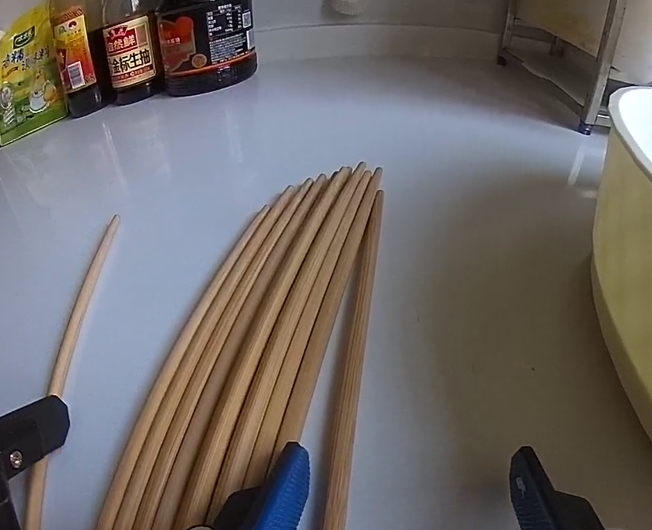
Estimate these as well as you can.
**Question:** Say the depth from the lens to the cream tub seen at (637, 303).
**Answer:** Roughly 4.1 inches from the viewpoint.

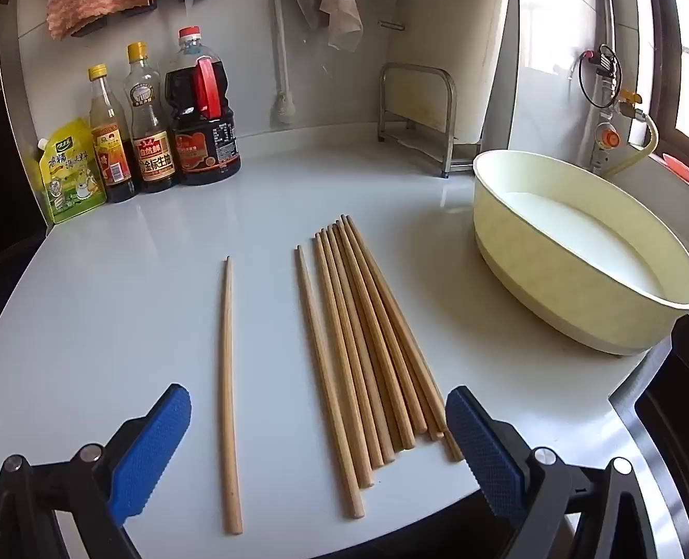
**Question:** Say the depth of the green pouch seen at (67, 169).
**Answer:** Roughly 15.0 inches from the viewpoint.

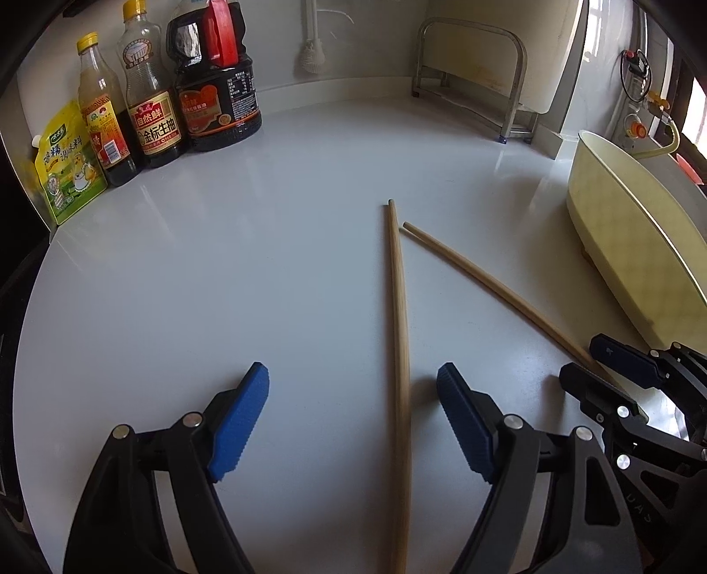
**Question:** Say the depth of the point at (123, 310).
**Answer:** Roughly 5.6 inches from the viewpoint.

